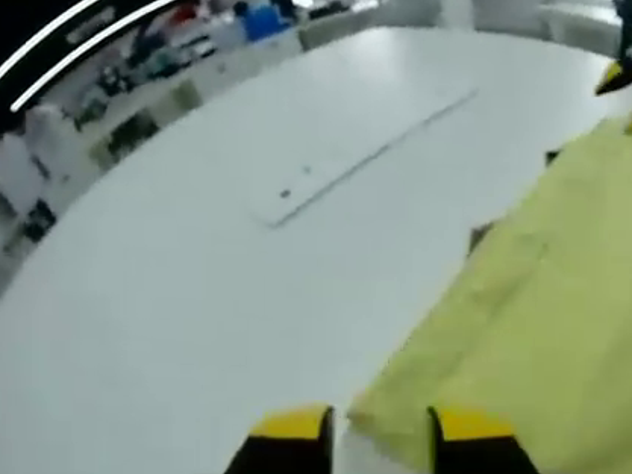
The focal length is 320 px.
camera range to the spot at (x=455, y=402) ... 4.4 inches
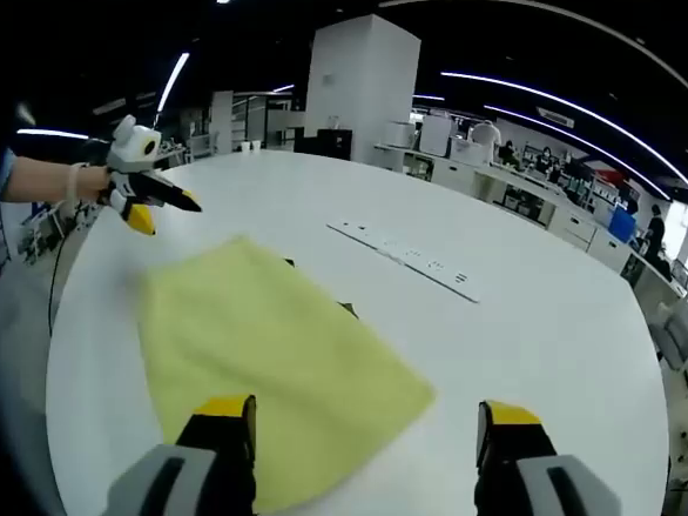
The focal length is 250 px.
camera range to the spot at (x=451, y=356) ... 8.3 inches
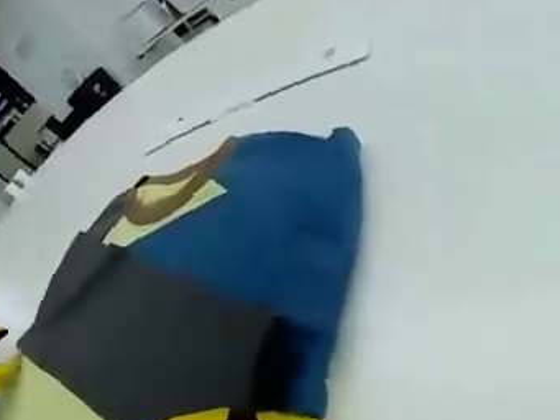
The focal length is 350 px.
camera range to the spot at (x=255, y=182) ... 8.5 inches
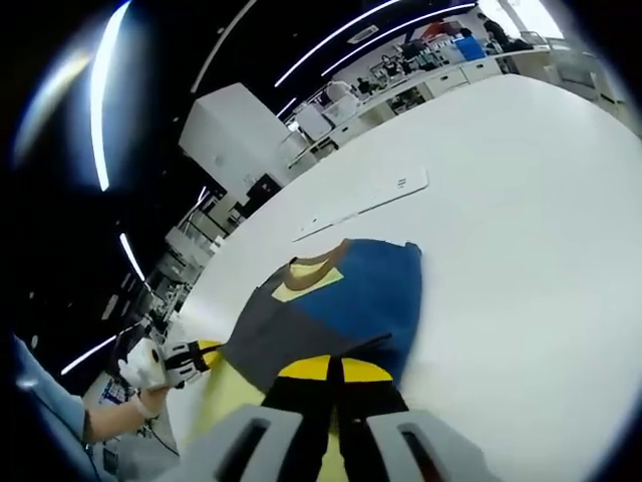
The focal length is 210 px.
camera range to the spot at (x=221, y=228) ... 225.6 inches
